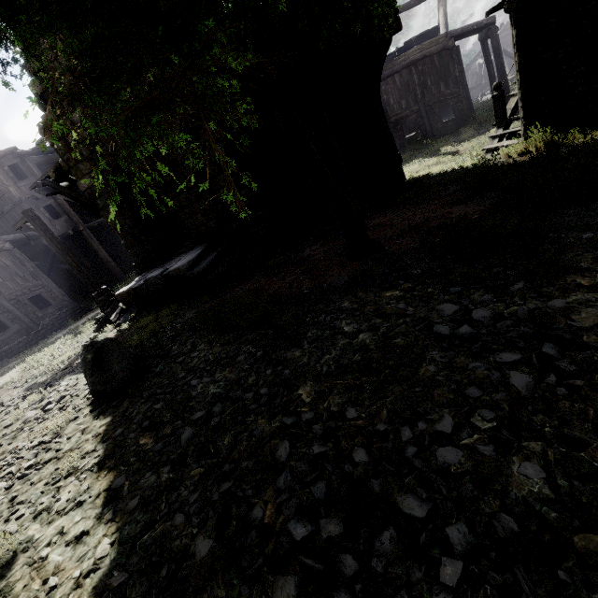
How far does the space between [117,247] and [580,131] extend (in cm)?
2979

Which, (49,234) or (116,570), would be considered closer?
(116,570)

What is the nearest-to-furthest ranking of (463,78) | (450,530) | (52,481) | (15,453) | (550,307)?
(450,530) < (550,307) < (52,481) < (15,453) < (463,78)

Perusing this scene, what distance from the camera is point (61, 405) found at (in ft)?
19.1

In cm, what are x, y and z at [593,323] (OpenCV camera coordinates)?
(272, 23, 276)

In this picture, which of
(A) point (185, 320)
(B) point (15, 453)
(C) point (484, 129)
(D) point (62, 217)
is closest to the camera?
(B) point (15, 453)

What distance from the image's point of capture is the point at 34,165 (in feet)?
66.0

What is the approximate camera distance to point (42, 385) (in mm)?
7570

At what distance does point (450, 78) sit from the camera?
18.8m

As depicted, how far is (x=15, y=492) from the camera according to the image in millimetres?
3752

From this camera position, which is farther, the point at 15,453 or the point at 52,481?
the point at 15,453

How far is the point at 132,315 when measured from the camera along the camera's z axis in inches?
404

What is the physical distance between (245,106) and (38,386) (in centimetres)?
865

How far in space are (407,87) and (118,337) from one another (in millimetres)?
22579

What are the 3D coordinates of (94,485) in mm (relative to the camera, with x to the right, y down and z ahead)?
(-2307, 2107, 3379)

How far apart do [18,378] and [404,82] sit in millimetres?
25330

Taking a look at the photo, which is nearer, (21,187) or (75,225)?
(21,187)

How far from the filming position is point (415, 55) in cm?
1883

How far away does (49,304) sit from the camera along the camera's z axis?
61.2ft

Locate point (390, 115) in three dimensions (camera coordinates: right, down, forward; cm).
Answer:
(637, -1284, 2091)

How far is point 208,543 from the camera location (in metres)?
2.30

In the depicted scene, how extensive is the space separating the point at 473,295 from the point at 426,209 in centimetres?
473

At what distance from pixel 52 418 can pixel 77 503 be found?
9.84 ft
